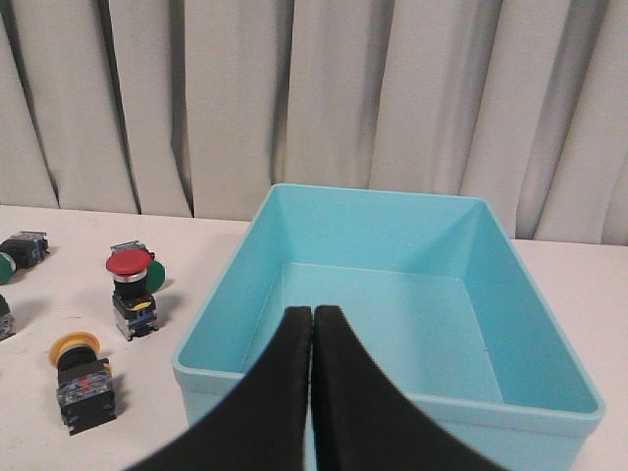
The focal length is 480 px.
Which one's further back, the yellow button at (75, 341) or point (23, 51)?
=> point (23, 51)
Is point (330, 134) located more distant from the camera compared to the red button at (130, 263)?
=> Yes.
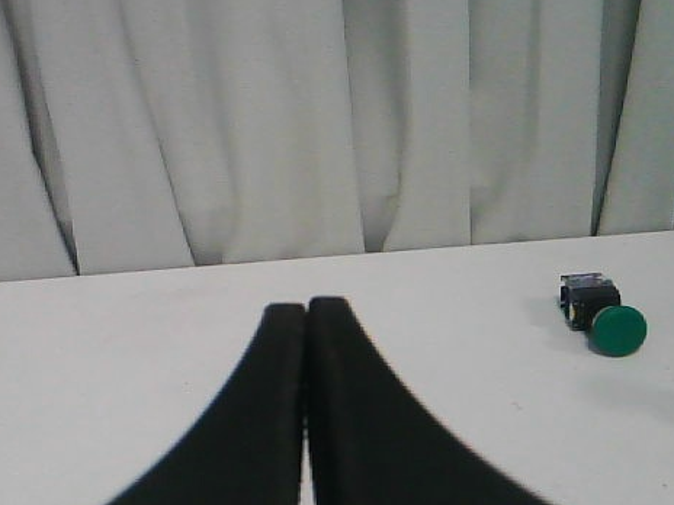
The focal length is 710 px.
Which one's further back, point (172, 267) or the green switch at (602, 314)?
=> point (172, 267)
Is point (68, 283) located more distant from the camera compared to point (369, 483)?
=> Yes.
